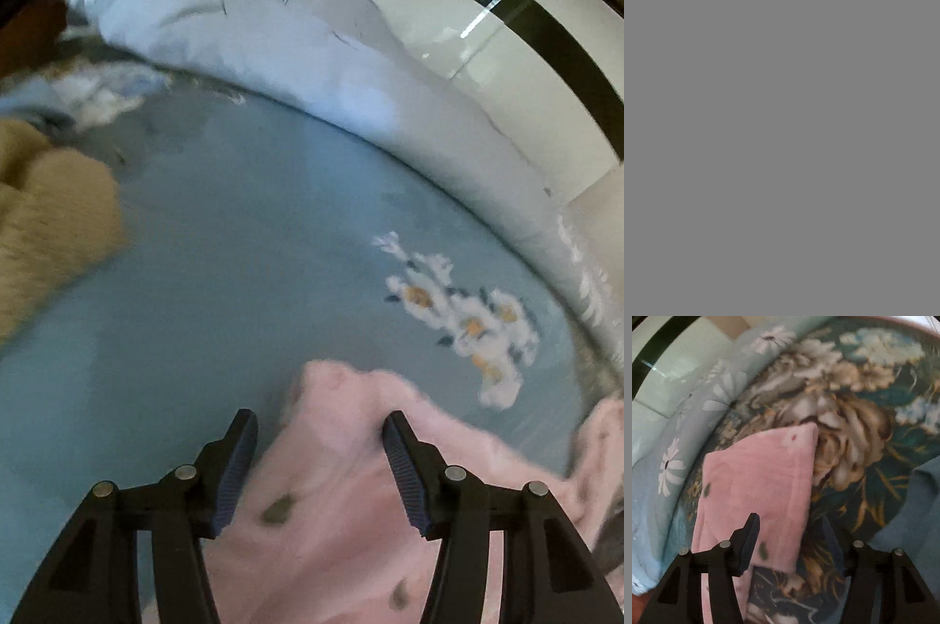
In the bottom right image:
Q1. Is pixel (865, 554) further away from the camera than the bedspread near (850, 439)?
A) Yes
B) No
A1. B) No

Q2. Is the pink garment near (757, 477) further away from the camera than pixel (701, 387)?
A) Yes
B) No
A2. B) No

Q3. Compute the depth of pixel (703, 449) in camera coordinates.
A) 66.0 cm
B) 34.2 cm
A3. B) 34.2 cm

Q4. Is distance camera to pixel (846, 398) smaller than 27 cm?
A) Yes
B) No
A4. A) Yes

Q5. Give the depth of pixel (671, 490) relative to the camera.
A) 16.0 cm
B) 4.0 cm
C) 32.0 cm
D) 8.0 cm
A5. C) 32.0 cm

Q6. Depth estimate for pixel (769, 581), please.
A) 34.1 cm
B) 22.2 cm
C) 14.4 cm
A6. C) 14.4 cm

